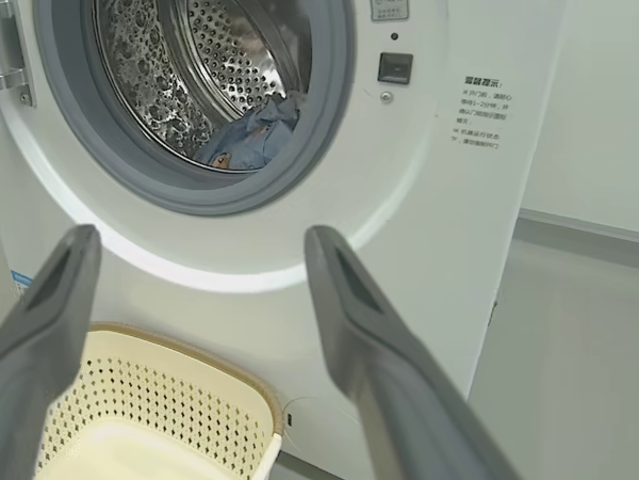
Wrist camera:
which one is more distant point (261, 234) or the basket located at (161, 449) -> basket located at (161, 449)
I'm wondering how far the basket located at (161, 449) is from point (175, 146). Use centimeters. -> 35
What's the camera's distance to point (98, 65)? Use centimeters. -> 52
For this photo, is point (238, 269) or point (175, 146) closer to the camera? -> point (238, 269)
How far is point (256, 163) from me, looking through this camera? Use centimeters. -> 53
What's the depth to point (510, 52)? Use centimeters. -> 34
I'd like the distance from the camera to point (328, 116). Use centimeters. -> 40
